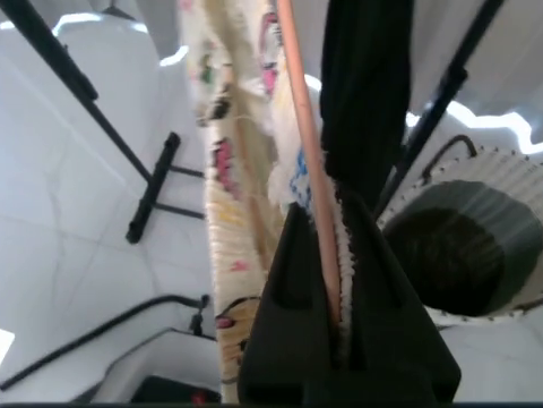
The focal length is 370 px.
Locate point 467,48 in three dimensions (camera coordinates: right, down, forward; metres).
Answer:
(0.262, -0.208, 0.471)

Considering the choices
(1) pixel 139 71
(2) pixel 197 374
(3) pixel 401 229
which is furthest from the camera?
(1) pixel 139 71

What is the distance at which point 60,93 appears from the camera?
145.0 cm

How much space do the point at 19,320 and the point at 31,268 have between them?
0.160 meters

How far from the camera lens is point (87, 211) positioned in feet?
4.189

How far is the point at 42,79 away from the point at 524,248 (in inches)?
69.26

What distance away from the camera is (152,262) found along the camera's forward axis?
1207 mm

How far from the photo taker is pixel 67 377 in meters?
1.088

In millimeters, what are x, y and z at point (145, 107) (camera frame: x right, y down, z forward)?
(-477, -368, 1421)

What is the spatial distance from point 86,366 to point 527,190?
1299mm

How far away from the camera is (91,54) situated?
1514 millimetres

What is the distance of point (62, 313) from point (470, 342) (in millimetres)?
1240

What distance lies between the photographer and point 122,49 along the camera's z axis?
151.8 cm

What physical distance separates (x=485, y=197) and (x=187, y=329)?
3.067 feet

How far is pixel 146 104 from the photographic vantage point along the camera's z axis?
142.2 centimetres

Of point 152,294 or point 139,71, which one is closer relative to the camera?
point 152,294

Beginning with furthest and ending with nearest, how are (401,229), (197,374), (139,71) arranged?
(139,71) → (401,229) → (197,374)

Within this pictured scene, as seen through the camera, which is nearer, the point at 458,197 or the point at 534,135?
the point at 458,197

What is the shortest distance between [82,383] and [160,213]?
1.790 feet

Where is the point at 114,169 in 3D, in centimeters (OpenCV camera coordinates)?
(-55.2, -12.2, 132.8)

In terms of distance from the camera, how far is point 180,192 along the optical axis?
1.292m

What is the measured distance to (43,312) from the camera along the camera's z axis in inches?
45.70
